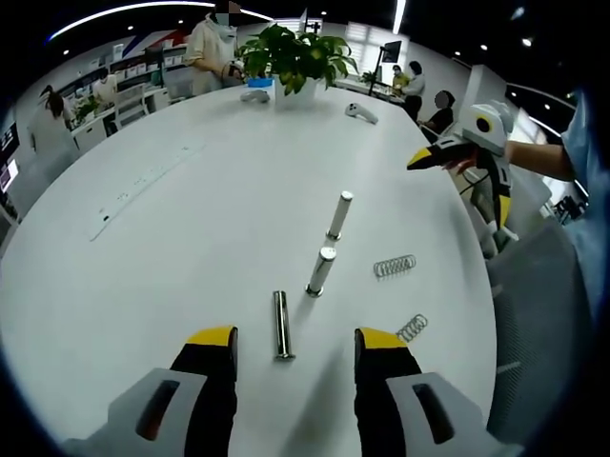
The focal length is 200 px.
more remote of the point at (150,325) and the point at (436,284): point at (436,284)
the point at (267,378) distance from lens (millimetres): 124
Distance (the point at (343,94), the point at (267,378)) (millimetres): 1505
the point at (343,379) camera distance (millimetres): 128
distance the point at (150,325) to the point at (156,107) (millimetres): 3043
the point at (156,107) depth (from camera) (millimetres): 1771
